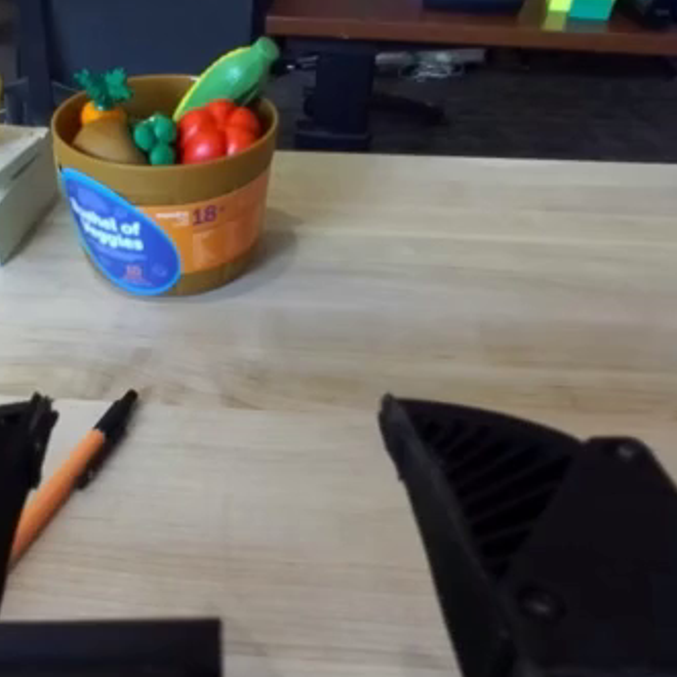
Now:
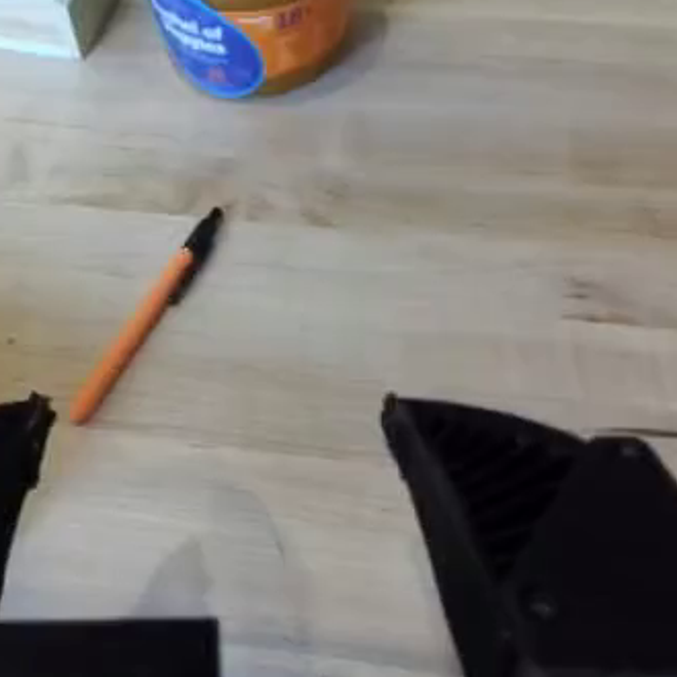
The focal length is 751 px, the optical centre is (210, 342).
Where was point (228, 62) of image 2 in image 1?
[145, 258]
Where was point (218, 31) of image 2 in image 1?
[136, 227]
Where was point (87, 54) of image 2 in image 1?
[6, 262]
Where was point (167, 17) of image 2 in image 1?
[86, 217]
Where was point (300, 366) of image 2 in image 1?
[225, 549]
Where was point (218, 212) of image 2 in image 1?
[133, 394]
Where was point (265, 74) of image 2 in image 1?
[182, 270]
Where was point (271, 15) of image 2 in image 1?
[188, 211]
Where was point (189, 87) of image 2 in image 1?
[107, 286]
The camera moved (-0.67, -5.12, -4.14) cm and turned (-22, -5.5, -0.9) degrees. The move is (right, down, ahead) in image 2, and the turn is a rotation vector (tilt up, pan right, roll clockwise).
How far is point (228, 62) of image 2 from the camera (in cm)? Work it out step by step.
In image 1: (145, 258)
Lens distortion: small
Without the rotation = (145, 258) rotated by (22, 5.5, 0.9) degrees = (218, -64)
Parallax in y = -64 − 62 = -126 px
Pixels from centre = -64 − 342 = -406 px
Depth = (focal length × move down − pixels from centre × move ahead) ÷ parallax = (751 × (-5.12) − (-406) × (-4.14)) ÷ (-126) = (-3845.12 − 1680.84) ÷ (-126) = -5525.96 ÷ (-126) = 43.9 cm
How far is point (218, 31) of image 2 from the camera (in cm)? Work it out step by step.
In image 1: (136, 227)
Lens distortion: small
Without the rotation = (136, 227) rotated by (22, 5.5, 0.9) degrees = (208, -103)
Parallax in y = -103 − 31 = -134 px
Pixels from centre = -103 − 342 = -445 px
Depth = (focal length × move down − pixels from centre × move ahead) ÷ parallax = (751 × (-5.12) − (-445) × (-4.14)) ÷ (-134) = (-3845.12 − 1842.3) ÷ (-134) = -5687.42 ÷ (-134) = 42.4 cm
